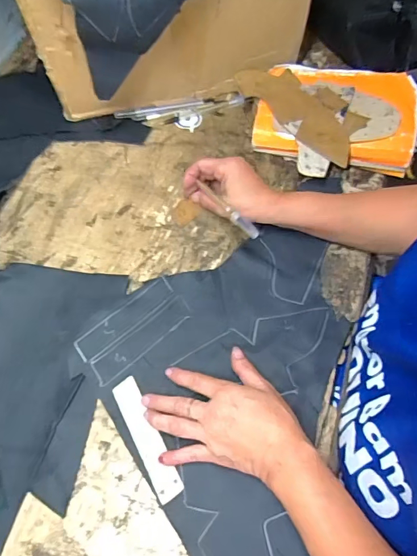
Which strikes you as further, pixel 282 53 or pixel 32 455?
pixel 282 53

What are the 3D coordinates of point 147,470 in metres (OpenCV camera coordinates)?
(-0.057, 0.181, 0.380)

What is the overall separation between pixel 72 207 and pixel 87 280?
119 mm

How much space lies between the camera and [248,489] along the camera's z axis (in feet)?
1.203

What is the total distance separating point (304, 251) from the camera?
48.7 centimetres

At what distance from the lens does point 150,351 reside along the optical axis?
433 mm

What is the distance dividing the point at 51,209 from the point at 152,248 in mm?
150

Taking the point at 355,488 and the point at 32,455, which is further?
the point at 32,455

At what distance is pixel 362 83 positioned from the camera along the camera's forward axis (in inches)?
21.07

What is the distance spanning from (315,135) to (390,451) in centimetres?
37.9

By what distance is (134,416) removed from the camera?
0.401m

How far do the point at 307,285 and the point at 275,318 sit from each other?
5.6 cm

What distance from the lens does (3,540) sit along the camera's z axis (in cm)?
35.7

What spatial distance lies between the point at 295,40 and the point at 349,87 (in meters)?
0.104

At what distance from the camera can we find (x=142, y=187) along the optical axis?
21.21 inches

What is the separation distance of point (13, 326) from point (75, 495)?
179 millimetres

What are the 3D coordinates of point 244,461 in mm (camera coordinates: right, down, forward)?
(32, 160, 354)

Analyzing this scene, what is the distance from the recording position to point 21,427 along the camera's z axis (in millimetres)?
395

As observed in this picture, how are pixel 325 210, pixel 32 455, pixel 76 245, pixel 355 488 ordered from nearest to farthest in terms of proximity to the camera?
1. pixel 355 488
2. pixel 32 455
3. pixel 325 210
4. pixel 76 245

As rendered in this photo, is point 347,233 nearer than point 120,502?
No

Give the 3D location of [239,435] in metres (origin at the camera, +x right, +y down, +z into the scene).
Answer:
(0.027, 0.138, 0.353)

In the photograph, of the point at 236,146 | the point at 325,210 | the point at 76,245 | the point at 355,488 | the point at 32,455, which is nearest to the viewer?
the point at 355,488

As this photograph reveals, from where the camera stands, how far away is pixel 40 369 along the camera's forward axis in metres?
0.416
